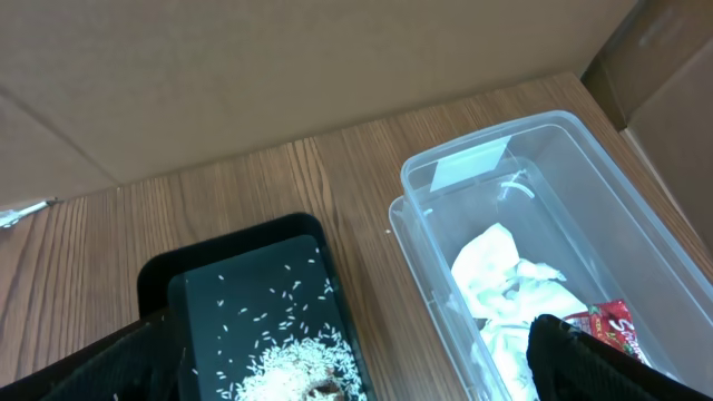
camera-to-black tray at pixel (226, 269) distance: 39.5 centimetres
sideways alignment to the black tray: Left by 14.4 centimetres
